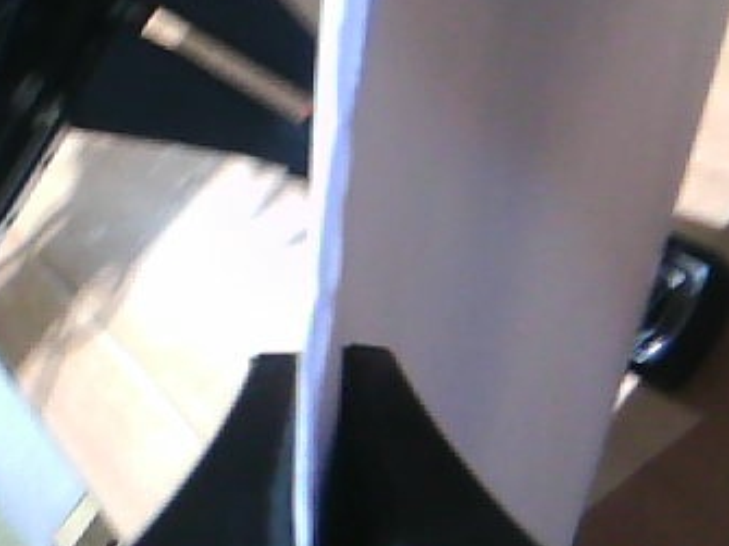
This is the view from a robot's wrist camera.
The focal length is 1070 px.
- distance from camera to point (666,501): 27.4 cm.
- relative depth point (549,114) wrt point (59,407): -23.7 cm.
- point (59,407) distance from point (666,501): 22.5 cm.
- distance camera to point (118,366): 39.2 cm.
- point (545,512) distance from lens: 21.0 cm.
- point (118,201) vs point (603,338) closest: Point (603,338).
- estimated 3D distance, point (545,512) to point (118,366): 21.9 cm.
